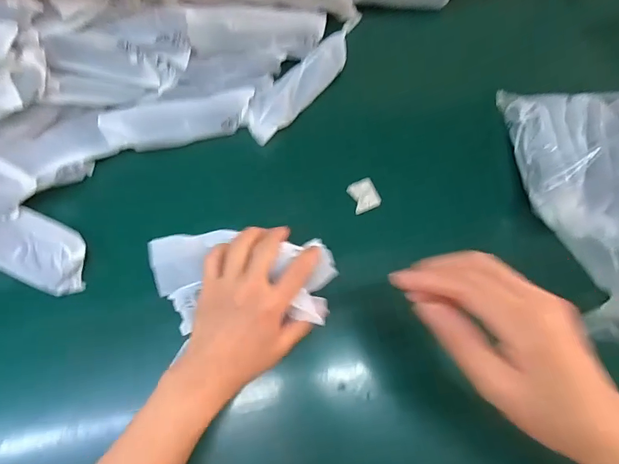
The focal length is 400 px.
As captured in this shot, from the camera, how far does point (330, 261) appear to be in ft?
1.223

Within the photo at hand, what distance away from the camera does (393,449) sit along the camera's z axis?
1.404 feet

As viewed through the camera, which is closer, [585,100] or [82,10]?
[82,10]

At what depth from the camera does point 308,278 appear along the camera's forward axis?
35.3cm

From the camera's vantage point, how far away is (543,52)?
60.2 centimetres

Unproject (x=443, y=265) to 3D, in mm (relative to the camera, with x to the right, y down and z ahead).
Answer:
(81, 21, 250)

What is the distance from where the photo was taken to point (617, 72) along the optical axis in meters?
0.536

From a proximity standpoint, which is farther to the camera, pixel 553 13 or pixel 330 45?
pixel 553 13

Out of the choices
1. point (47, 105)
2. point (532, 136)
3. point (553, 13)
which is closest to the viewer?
point (47, 105)

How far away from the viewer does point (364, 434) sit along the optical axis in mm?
440

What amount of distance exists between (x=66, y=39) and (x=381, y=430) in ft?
1.625

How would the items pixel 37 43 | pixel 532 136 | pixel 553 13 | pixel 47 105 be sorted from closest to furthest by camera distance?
pixel 37 43
pixel 47 105
pixel 532 136
pixel 553 13

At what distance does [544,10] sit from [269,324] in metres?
0.595

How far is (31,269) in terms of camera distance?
1.139 feet

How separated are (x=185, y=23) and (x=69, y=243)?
23.0 centimetres

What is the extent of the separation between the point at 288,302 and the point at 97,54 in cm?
28.4

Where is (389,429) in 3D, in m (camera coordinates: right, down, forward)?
(0.086, 0.215, 0.442)

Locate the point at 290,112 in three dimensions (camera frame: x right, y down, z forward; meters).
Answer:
(-0.020, -0.123, 0.413)

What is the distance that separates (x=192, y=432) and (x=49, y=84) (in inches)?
12.71

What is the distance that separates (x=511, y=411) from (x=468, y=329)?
0.153 feet

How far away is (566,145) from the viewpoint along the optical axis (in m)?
0.396

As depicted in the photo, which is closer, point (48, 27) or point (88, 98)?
point (48, 27)

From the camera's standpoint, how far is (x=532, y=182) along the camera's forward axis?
39.6 centimetres
